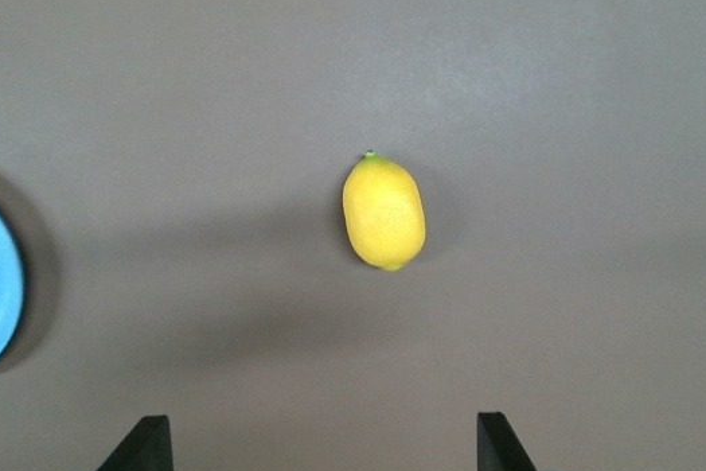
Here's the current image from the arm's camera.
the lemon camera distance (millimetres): 379
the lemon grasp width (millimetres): 59
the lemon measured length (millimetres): 92
